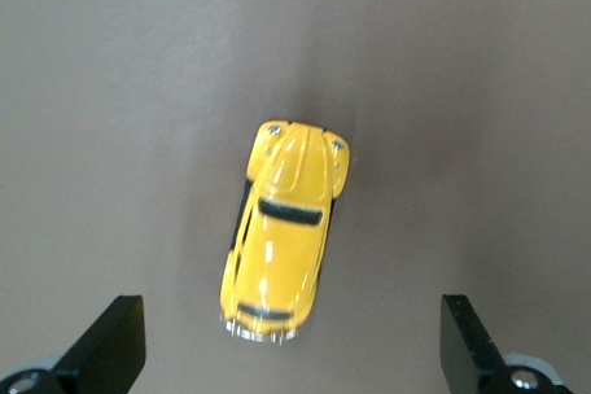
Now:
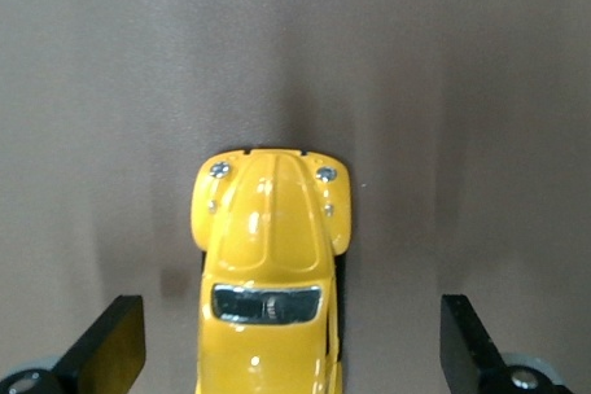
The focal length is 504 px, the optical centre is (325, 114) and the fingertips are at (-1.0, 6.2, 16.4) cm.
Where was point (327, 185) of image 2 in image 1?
[336, 152]
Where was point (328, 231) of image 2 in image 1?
[333, 178]
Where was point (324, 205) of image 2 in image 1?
[333, 163]
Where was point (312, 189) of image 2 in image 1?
[328, 153]
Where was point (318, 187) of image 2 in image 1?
[331, 152]
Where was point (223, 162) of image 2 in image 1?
[276, 126]
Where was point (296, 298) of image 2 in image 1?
[308, 213]
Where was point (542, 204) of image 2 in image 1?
[462, 187]
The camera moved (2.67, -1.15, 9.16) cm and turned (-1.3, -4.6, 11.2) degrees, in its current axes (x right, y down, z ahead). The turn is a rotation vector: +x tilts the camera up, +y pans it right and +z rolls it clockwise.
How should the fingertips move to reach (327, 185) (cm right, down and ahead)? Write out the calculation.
Match in image 1: (336, 152)
Lens distortion: small
Without the rotation = (336, 152) rotated by (1.3, 4.6, -11.2) degrees = (382, 134)
Disparity in x = 382 − 327 = 55 px
Pixels from centre = 382 − 325 = 57 px
Depth = (focal length × move right − pixels from centre × move ahead) ÷ disparity = (504 × 2.67 − 57 × 9.16) ÷ 55 = (1345.68 − 522.12) ÷ 55 = 823.56 ÷ 55 = 15.0 cm
Right of the camera = (x − centre x) × depth ÷ focal length = (327 − 325) × 15.0 ÷ 504 = 0.1 cm
Down from the camera = (y − centre y) × depth ÷ focal length = (185 − 114) × 15.0 ÷ 504 = 2.1 cm
From the fingertips = (right, down, depth) − fingertips = (0.1, 2.1, 15.0) − (-1.0, 6.2, 16.4) = (1.1, -4.1, -1.4) cm
Between the fingers? no
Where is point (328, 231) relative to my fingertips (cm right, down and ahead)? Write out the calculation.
Match in image 1: (333, 178)
Lens distortion: small
Without the rotation = (333, 178) rotated by (1.3, 4.6, -11.2) degrees = (385, 160)
Disparity in y = 160 − 231 = -71 px
Pixels from centre = 160 − 114 = 46 px
Depth = (focal length × move down − pixels from centre × move ahead) ÷ disparity = (504 × (-1.15) − 46 × 9.16) ÷ (-71) = (-579.6 − 421.36) ÷ (-71) = -1000.96 ÷ (-71) = 14.1 cm
Right of the camera = (x − centre x) × depth ÷ focal length = (328 − 325) × 14.1 ÷ 504 = 0.1 cm
Down from the camera = (y − centre y) × depth ÷ focal length = (231 − 114) × 14.1 ÷ 504 = 3.3 cm
From the fingertips = (right, down, depth) − fingertips = (0.1, 3.3, 14.1) − (-1.0, 6.2, 16.4) = (1.1, -2.9, -2.3) cm
Between the fingers? no
